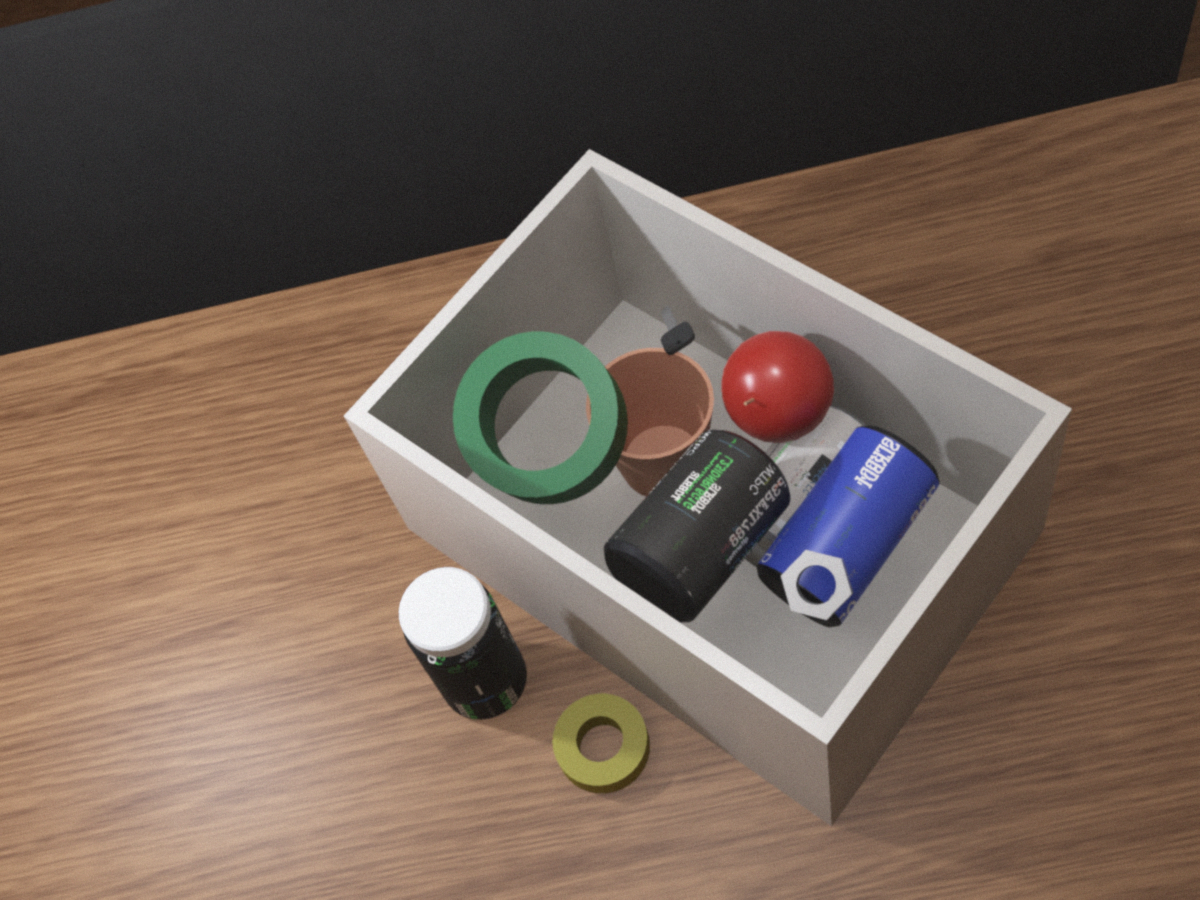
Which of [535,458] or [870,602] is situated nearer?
[870,602]

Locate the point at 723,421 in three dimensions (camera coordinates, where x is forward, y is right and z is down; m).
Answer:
(1.181, 0.093, -0.021)

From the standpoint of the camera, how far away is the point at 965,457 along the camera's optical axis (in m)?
1.073

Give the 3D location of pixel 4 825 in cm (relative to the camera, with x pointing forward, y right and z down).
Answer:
(111.2, -42.0, 26.5)

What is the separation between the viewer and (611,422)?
3.394ft

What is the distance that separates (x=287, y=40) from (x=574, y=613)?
597mm

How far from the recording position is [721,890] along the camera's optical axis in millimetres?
1018

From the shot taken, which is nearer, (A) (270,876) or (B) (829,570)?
(B) (829,570)

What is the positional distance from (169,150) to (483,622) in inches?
25.80

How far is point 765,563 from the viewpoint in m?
1.011

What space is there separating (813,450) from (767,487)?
0.289 feet

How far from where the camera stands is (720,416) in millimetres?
1183

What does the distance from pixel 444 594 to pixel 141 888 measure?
307 millimetres

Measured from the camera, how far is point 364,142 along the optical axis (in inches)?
57.40

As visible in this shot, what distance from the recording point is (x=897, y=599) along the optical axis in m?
1.093

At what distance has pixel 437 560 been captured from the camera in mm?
1163

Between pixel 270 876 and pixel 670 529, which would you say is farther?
pixel 270 876
